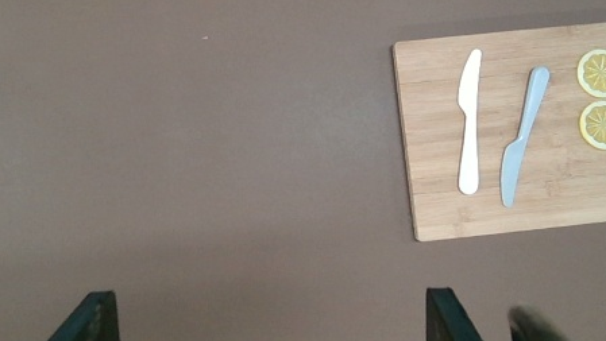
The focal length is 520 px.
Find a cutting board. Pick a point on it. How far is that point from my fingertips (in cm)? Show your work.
Where the fingertips would meet: pixel (271, 297), depth ≈ 16.4 cm
Cutting board: pixel (547, 200), depth ≈ 61.1 cm
Forward = object depth - fingertip depth = 61.1 - 16.4 = 44.7 cm
Right of the fingertips ≈ 29.5 cm
Down from the fingertips ≈ 5.0 cm
Straight-line distance = sqrt(forward^2 + right^2 + down^2) = sqrt(44.7^2 + 29.5^2 + 5.0^2) = 53.8 cm
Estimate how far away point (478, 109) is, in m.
0.620
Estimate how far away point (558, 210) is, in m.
0.611
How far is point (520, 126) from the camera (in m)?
0.619
